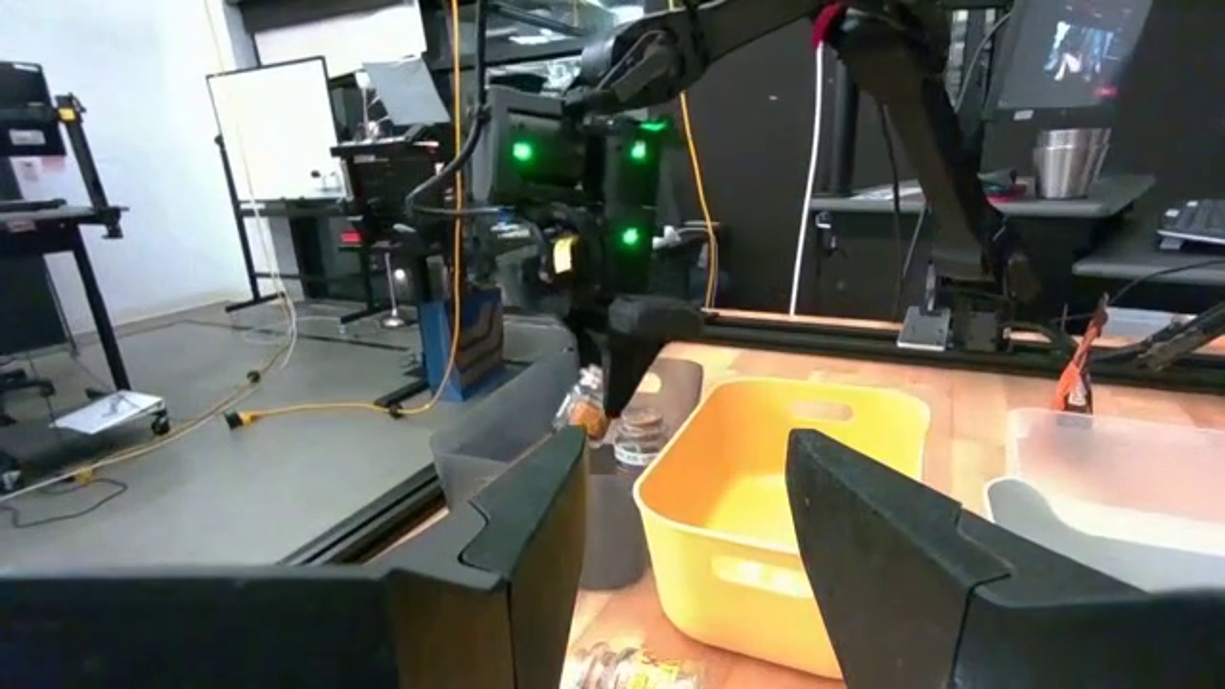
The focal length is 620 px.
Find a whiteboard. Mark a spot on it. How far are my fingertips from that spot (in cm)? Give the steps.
Where the fingertips would meet: at (675, 460), depth: about 11.0 cm
Whiteboard: at (270, 98), depth: about 365.5 cm
Forward = object depth - fingertip depth = 365.5 - 11.0 = 354.5 cm
Right of the fingertips: about -207.8 cm
Down from the fingertips: about -152.6 cm
Distance = sqrt(forward^2 + right^2 + down^2) = sqrt(354.5^2 + (-207.8)^2 + (-152.6)^2) = 438.3 cm
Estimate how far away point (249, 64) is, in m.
4.12
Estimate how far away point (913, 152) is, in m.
0.59
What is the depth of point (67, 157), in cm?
277.1
